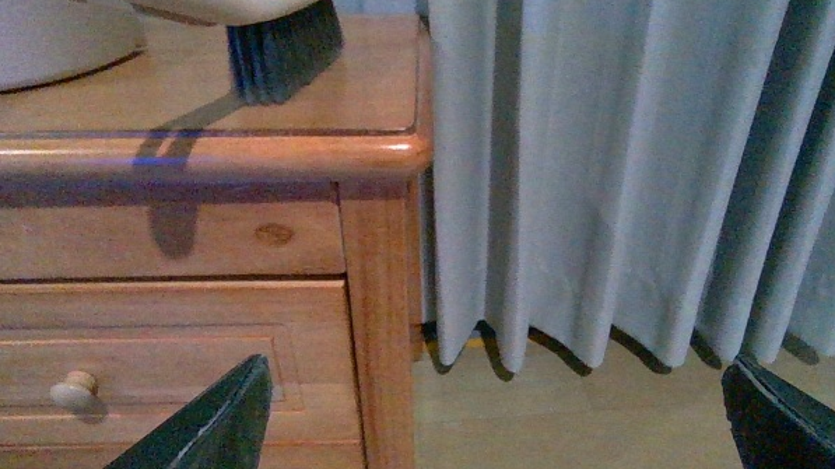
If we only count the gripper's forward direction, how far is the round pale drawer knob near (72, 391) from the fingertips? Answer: approximately 8.0 inches
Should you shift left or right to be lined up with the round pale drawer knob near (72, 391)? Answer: left
